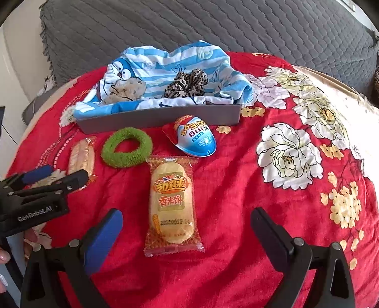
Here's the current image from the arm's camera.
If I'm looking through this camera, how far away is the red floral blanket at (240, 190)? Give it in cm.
16.5
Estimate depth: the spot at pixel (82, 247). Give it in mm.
56
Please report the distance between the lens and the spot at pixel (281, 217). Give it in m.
0.134
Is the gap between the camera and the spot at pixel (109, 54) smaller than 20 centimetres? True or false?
false
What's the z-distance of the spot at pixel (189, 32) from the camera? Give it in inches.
18.9
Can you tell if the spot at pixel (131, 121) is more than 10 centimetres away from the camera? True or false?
true
